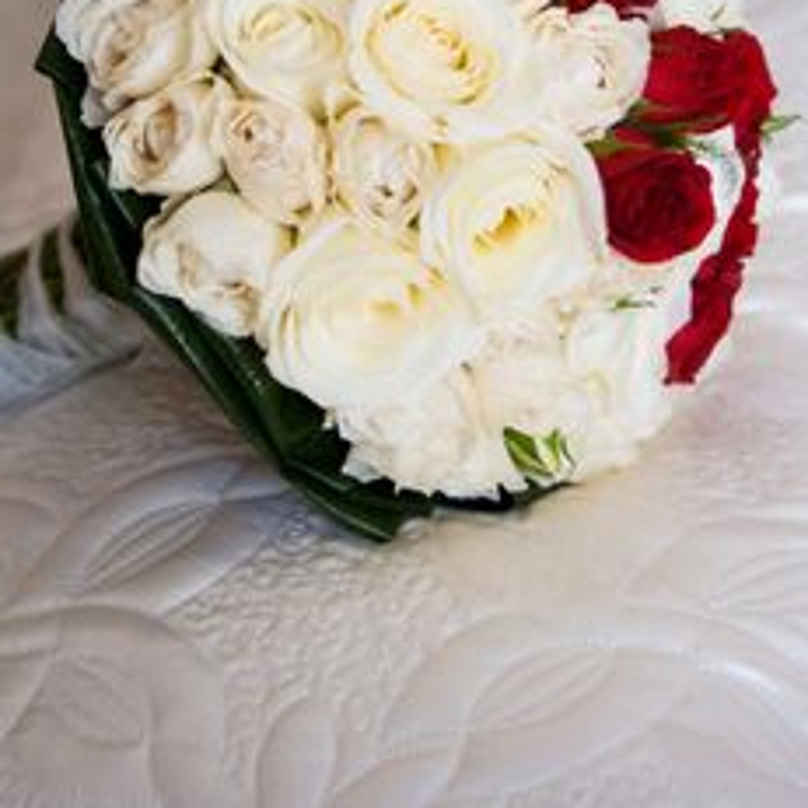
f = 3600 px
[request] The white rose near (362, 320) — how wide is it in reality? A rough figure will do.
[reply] Approximately 5cm.
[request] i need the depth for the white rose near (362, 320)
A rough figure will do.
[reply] 90cm or so.
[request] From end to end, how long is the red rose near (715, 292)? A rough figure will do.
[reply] Around 6cm long.
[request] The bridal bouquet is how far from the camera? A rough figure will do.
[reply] 90cm, roughly.
